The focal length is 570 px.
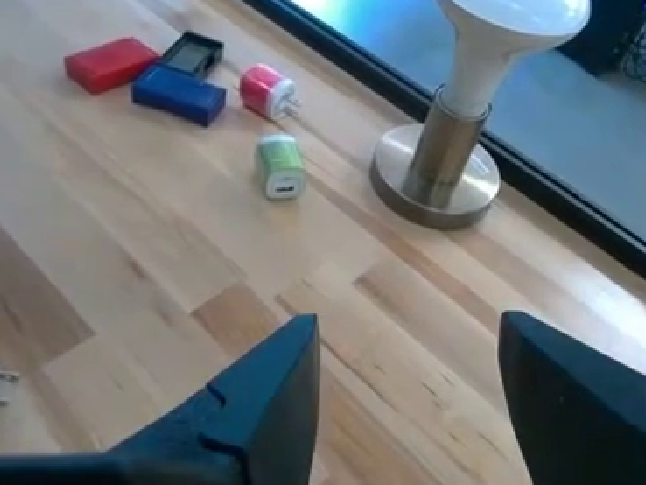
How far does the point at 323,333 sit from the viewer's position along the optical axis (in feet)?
1.088

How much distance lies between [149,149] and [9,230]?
108mm

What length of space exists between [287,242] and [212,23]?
0.281 meters

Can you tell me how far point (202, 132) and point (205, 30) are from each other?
153 millimetres

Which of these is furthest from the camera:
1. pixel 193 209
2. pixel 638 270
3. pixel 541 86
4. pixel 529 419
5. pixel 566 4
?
pixel 541 86

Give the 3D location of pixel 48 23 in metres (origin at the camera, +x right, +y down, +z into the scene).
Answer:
(-0.231, -0.185, 0.491)

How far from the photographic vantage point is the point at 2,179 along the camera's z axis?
367mm

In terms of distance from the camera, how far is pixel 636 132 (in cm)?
236.0

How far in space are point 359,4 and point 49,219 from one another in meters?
2.549

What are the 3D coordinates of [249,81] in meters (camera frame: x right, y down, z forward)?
(-0.056, -0.126, 0.446)

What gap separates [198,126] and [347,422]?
0.253m

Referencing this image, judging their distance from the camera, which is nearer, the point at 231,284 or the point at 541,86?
the point at 231,284

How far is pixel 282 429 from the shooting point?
7.4 centimetres

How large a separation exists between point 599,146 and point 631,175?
18.4cm

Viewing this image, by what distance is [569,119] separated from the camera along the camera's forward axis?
7.584 ft

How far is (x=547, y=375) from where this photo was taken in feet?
0.270

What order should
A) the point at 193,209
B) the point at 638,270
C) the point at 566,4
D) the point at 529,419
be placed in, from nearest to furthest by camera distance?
1. the point at 529,419
2. the point at 566,4
3. the point at 193,209
4. the point at 638,270

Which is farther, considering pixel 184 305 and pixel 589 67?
pixel 589 67

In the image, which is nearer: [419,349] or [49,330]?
[49,330]

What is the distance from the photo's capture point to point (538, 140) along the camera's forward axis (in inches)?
84.52

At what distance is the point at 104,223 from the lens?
1.175ft

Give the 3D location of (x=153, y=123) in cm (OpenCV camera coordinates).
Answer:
(-12.5, -8.8, 42.9)

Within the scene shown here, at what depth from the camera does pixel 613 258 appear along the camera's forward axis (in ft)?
1.387
